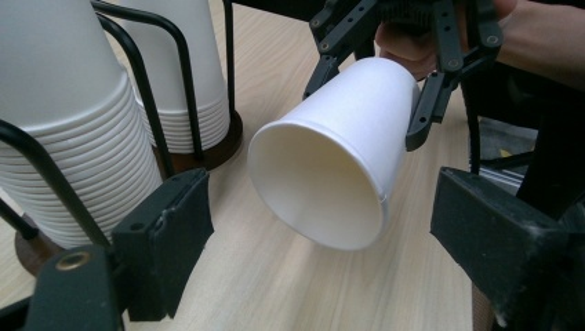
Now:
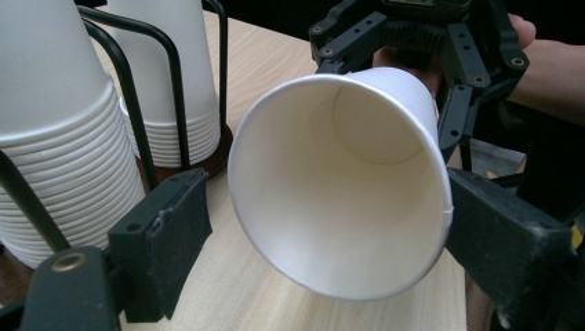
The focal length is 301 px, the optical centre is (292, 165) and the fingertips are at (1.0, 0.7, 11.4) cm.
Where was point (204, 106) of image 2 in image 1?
[214, 92]
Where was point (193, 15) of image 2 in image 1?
[199, 3]
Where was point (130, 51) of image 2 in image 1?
[141, 42]
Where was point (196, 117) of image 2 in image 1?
[207, 104]
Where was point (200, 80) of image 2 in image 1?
[208, 67]
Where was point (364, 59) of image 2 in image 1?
[363, 41]
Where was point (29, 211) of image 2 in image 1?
[61, 195]
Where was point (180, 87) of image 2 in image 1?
[189, 76]
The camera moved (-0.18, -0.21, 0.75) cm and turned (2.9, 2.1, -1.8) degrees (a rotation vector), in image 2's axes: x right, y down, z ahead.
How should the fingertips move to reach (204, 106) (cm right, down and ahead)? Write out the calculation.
Match in image 1: (214, 92)
Lens distortion: small
Without the rotation = (214, 92) rotated by (-2.9, -2.1, 1.8) degrees = (205, 105)
Parallax in x = 205 - 204 = 1 px, too small to triangulate
Depth by eye ≈ 23.1 cm
Right of the camera = (x - centre x) × depth / focal length = (204 - 292) × 23.1 / 301 = -6.8 cm
Down from the camera = (y - centre y) × depth / focal length = (106 - 165) × 23.1 / 301 = -4.5 cm
Offset = (right, down, depth) - fingertips = (-6.8, -4.5, 23.1) - (1.0, 0.7, 11.4) = (-7.8, -5.2, 11.7) cm
Between the fingers? no
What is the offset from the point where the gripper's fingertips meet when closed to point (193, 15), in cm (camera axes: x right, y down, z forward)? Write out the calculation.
Match in image 1: (199, 3)
Lens distortion: small
Without the rotation = (199, 3) rotated by (-2.9, -2.1, 1.8) degrees = (194, 17)
Parallax in y = 17 - 15 = 2 px, too small to triangulate
Depth by eye ≈ 19.2 cm
Right of the camera ≈ -6.4 cm
Down from the camera ≈ -9.7 cm
Offset = (right, down, depth) - fingertips = (-6.4, -9.7, 19.2) - (1.0, 0.7, 11.4) = (-7.4, -10.4, 7.8) cm
Between the fingers? no
